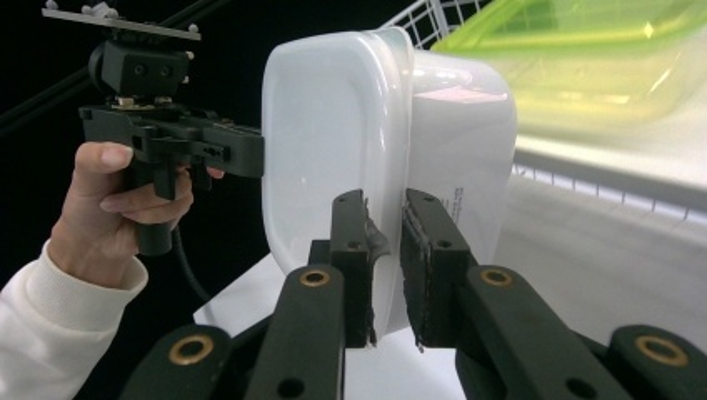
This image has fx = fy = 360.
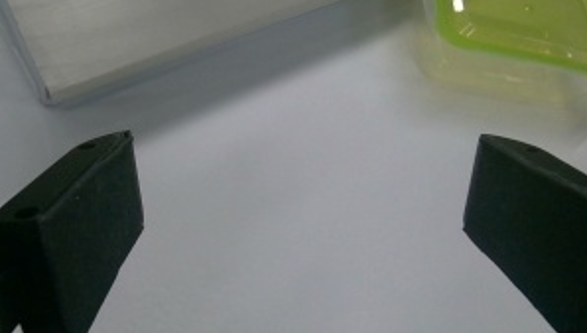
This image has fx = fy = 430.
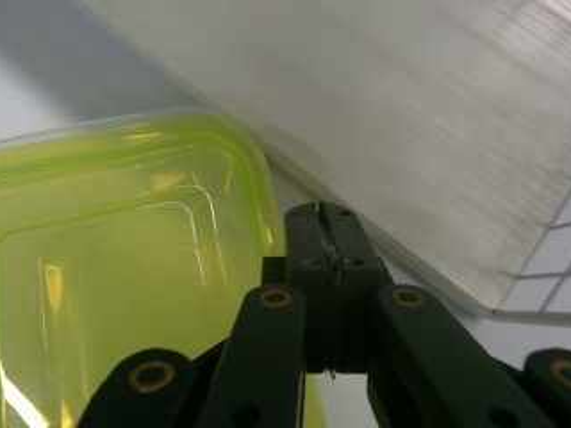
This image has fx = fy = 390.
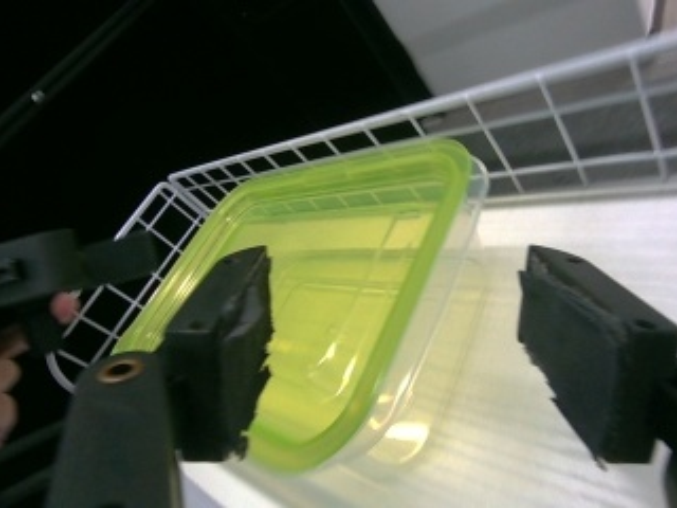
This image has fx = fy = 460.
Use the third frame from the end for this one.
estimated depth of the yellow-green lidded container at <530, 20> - 0.299 meters
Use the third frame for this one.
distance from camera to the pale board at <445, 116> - 0.166 meters
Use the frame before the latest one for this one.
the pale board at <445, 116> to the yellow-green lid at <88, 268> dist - 0.160 meters
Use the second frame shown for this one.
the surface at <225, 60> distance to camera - 0.283 meters
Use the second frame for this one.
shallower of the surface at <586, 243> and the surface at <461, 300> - The surface at <586, 243>
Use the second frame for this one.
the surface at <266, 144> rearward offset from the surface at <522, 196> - 0.171 meters
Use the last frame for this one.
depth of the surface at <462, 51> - 1.704 meters
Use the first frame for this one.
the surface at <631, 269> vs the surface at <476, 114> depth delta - 0.163 meters
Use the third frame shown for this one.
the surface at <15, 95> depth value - 0.175 meters
